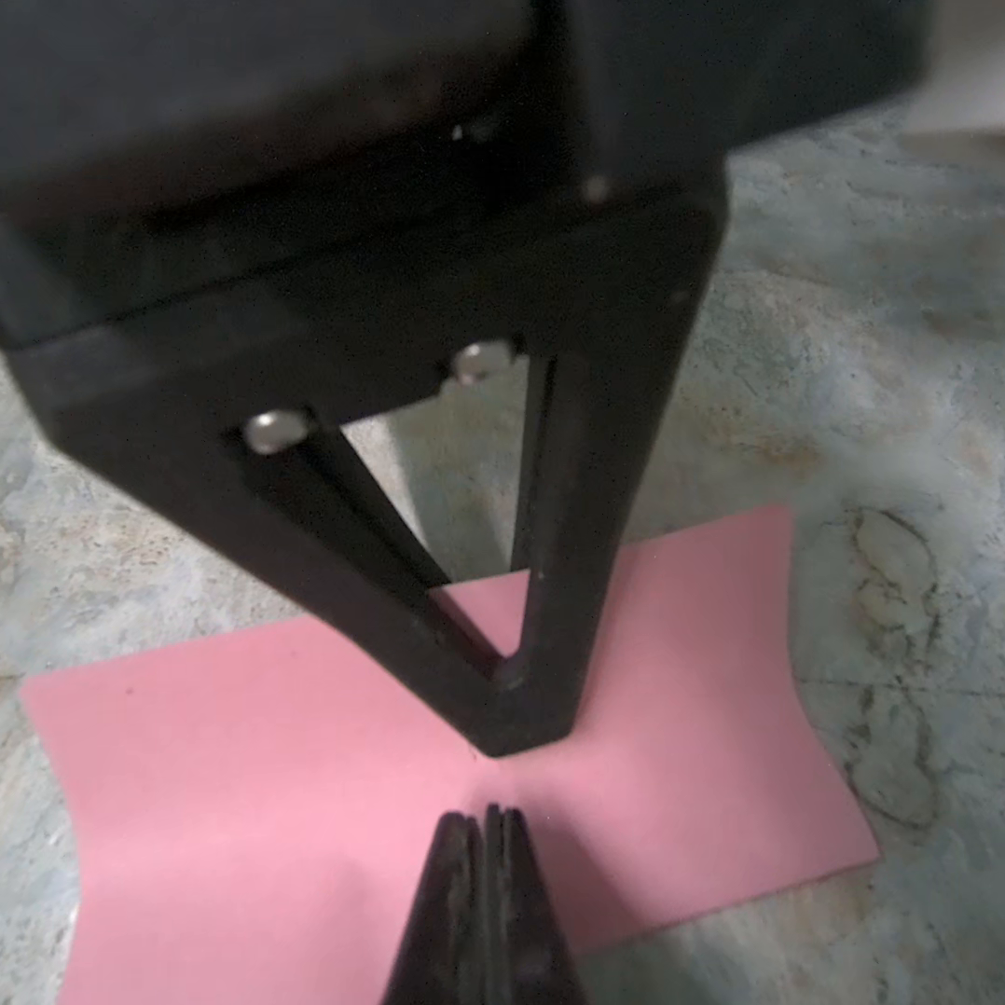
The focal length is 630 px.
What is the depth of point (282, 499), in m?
0.066
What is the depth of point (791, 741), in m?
0.102
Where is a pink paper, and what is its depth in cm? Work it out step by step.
Pixel: (259, 777)
Edge pixels: (81, 880), (802, 712)
Apparent size = √((802 - 81)² + (880 - 712)²) = 740 px
Physical size ≈ 12.0 cm
Distance from the camera = focal length × physical size / apparent size = 630 × 12.0 / 740 = 10.2 cm
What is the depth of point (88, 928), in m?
0.097
